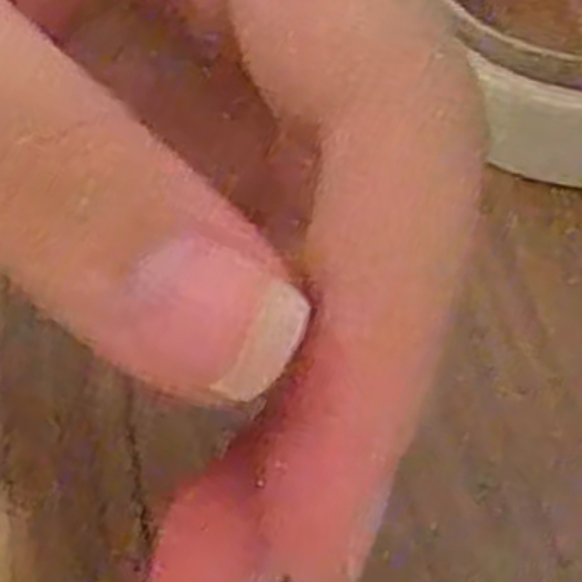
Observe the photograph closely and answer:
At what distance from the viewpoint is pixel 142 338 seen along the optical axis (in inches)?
3.93

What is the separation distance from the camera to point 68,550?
0.616ft

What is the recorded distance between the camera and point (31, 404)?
20.2 cm

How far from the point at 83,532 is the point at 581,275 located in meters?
0.10

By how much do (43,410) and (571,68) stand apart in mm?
123

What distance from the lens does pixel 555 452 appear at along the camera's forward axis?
0.20m

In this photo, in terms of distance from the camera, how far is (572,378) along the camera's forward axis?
208 millimetres

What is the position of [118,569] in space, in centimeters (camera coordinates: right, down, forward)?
(-2.6, 4.3, 18.5)

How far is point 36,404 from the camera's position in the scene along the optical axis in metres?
0.20

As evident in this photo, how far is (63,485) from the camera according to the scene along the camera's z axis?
19.5 cm

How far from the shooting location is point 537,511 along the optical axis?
19.3 cm

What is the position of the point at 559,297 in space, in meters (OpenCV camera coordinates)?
(0.049, 0.001, 0.220)

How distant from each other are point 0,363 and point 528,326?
9.3 centimetres

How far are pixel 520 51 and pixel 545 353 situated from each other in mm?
62

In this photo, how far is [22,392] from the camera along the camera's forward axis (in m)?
0.20

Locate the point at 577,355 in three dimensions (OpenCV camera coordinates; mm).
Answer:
(51, 11, 212)
